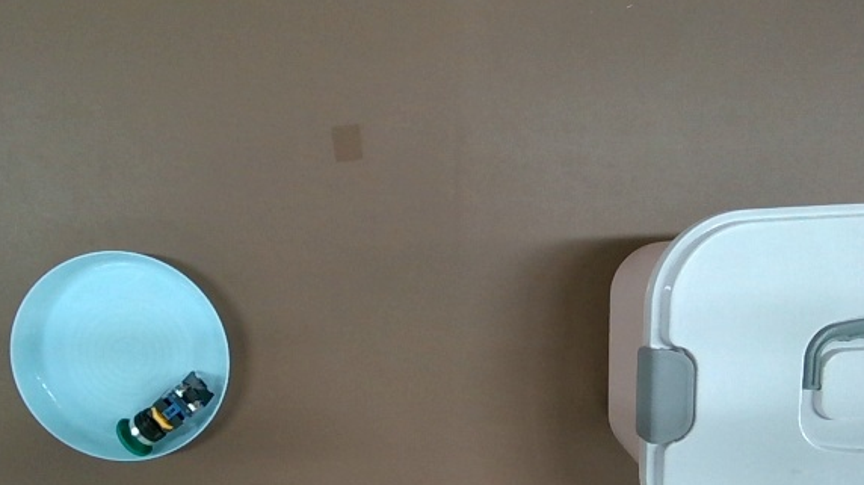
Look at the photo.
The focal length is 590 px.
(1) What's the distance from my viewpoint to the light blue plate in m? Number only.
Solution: 0.512
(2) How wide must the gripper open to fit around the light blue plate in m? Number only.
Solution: 0.184
